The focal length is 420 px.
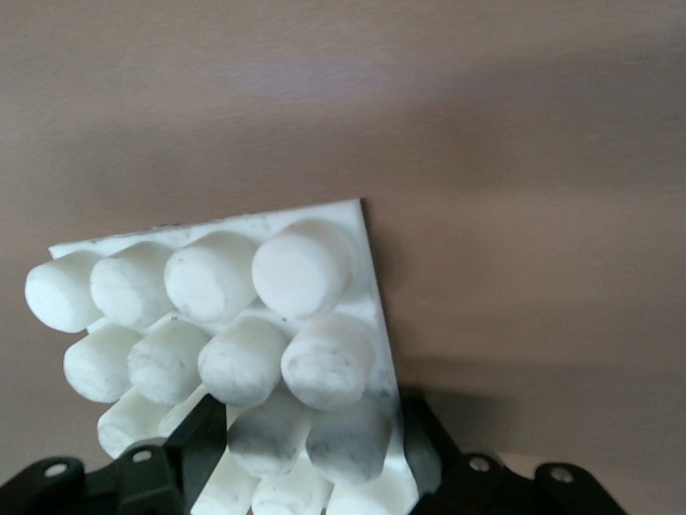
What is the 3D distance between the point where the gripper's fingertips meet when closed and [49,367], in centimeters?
13.1

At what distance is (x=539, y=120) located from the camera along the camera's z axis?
100 millimetres

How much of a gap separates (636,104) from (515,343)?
0.069m

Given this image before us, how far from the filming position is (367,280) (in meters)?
0.125

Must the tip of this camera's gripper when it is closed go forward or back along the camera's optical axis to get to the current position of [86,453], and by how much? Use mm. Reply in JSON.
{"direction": "forward", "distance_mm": 46}

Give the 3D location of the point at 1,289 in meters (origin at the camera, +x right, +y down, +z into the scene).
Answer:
(-0.152, 0.013, 0.182)

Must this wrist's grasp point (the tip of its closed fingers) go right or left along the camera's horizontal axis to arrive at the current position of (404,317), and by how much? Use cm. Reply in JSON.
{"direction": "right", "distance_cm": 2.9}

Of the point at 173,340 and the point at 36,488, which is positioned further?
the point at 173,340

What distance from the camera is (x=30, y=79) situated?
13.8 centimetres

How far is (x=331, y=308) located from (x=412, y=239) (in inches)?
1.20

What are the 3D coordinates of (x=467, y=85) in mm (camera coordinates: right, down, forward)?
(30, -43, 102)

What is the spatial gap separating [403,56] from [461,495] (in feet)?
0.349

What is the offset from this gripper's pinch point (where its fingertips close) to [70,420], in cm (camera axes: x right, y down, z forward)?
(-12.5, 2.0, 3.9)

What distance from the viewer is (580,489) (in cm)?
9.6

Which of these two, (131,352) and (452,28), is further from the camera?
(131,352)

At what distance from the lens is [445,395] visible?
13.7 centimetres

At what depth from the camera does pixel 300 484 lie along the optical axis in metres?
0.153

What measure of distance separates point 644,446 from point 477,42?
12.4 centimetres

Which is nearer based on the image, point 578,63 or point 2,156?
point 578,63

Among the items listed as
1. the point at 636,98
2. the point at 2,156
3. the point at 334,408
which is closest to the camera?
the point at 636,98

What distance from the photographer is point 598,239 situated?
0.106 m

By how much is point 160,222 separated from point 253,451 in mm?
85

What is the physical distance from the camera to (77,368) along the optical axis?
5.98 inches

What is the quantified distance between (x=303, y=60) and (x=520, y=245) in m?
0.077

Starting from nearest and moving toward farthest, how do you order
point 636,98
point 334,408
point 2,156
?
point 636,98 < point 334,408 < point 2,156

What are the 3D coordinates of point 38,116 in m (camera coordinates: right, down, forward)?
(-0.107, -0.049, 0.142)

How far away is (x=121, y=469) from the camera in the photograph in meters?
0.106
